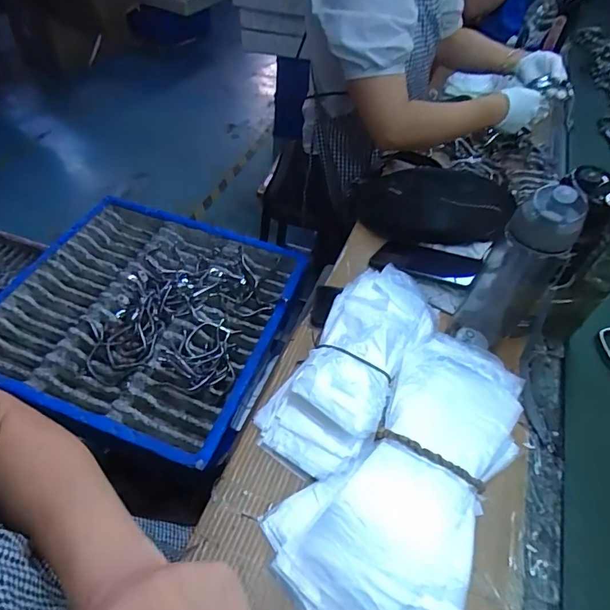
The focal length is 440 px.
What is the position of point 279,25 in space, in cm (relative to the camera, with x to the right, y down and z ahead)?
(-11.9, -119.2, 195.7)

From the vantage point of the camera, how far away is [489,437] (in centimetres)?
49.7

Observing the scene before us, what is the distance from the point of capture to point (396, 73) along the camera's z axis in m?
0.777

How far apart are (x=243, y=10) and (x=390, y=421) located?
85.63 inches

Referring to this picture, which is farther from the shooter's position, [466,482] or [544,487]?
[544,487]

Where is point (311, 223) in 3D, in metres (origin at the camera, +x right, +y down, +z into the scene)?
(0.012, -0.211, 1.180)

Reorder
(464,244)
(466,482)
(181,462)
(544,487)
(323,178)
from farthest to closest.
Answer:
(323,178) > (464,244) > (181,462) > (544,487) > (466,482)

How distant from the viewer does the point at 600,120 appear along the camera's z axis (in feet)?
3.607

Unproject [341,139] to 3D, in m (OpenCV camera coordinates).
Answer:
(0.072, -0.352, 0.978)

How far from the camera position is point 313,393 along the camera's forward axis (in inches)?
19.82

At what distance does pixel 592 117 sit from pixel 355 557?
3.767ft

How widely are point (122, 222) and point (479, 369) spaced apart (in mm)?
919

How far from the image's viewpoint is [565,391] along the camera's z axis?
0.630 meters

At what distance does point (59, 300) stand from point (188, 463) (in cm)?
49.7

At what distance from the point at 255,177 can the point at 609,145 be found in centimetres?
147.8

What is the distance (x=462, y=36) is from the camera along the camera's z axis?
3.461ft

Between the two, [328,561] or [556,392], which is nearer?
[328,561]

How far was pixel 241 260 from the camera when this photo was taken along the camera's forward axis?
0.990 meters

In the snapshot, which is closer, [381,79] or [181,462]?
[181,462]

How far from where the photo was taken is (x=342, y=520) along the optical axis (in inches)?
17.07

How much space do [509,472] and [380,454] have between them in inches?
6.23

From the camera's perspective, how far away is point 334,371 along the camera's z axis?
0.554m

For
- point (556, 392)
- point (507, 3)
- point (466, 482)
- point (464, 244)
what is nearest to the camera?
point (466, 482)
